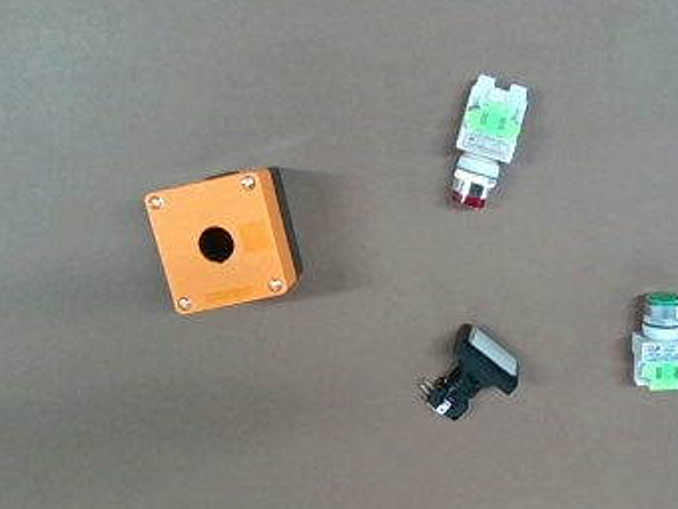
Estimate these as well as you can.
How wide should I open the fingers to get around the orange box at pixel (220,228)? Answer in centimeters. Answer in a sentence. Edge to edge, the orange box at pixel (220,228) spans 8.2 centimeters.
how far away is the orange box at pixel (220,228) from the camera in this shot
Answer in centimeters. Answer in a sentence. The orange box at pixel (220,228) sits 47.5 centimeters from the camera.
